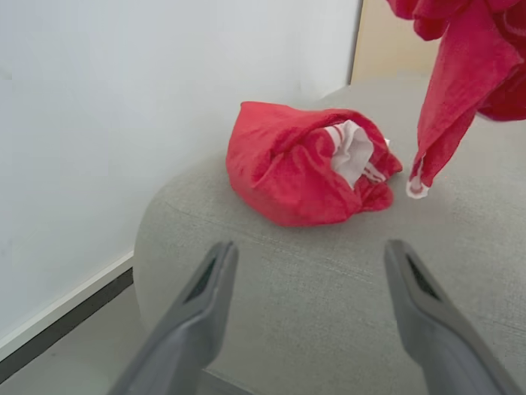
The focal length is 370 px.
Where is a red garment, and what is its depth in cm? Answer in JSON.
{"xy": [285, 180], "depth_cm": 36.9}
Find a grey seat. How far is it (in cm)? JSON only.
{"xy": [312, 361], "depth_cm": 39.8}
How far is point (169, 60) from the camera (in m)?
0.686
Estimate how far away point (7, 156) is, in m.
0.479
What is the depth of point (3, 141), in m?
0.469
